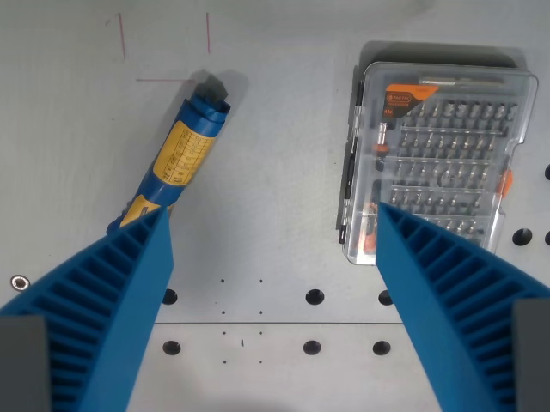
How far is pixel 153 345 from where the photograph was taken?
526 mm

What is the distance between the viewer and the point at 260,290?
500 millimetres

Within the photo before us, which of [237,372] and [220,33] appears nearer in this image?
[220,33]

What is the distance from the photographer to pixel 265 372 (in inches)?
21.46

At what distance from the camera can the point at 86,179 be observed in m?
0.45

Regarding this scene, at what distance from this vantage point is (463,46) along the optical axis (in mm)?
404

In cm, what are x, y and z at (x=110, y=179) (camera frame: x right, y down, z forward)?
(-14.3, -2.7, 44.7)

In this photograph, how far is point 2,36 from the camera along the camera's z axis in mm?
394

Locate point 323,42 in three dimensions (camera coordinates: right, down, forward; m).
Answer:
(0.035, -0.130, 0.401)

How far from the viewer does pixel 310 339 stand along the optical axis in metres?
0.53

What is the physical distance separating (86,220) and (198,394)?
226 mm

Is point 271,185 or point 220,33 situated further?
point 271,185

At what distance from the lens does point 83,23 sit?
0.39 metres

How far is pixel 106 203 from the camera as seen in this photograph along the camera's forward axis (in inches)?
17.99

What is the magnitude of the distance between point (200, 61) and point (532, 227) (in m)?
0.33

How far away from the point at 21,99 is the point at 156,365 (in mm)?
287

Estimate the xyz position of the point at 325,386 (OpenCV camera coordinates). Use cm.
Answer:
(5.1, 18.7, 55.5)

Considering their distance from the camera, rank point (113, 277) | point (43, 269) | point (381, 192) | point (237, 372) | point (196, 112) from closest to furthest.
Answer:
point (113, 277), point (196, 112), point (381, 192), point (43, 269), point (237, 372)

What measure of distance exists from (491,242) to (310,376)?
0.751 feet

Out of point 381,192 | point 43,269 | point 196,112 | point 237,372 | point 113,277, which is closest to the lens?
point 113,277

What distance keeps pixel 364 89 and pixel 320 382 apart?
0.31m

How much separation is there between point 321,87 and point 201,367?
0.31m
